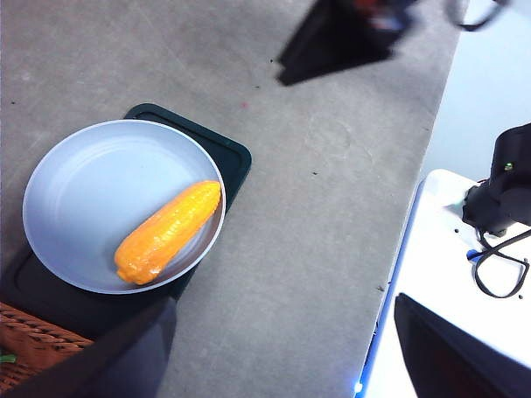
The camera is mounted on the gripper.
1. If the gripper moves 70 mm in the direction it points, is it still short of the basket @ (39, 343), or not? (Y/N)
Y
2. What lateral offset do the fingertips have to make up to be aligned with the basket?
Probably 209 mm left.
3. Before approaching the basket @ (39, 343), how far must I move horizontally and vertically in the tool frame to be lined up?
Go 209 mm left and 151 mm down.
